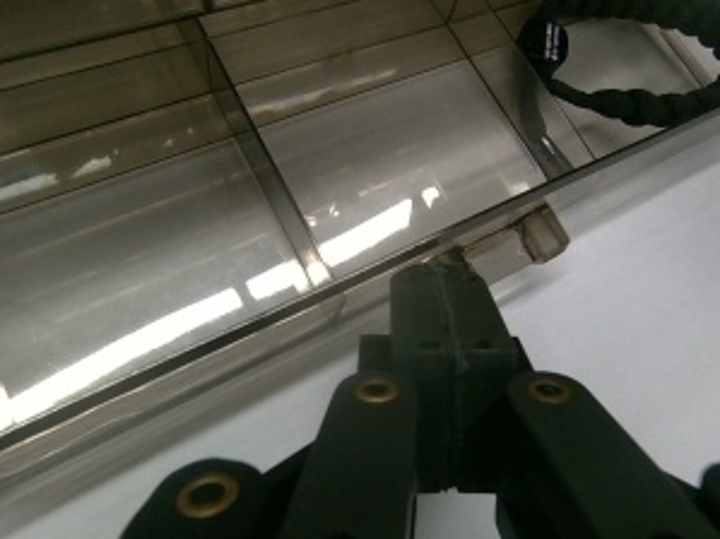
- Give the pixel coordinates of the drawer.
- <234, 224>
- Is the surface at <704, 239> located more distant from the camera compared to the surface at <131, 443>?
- Yes.
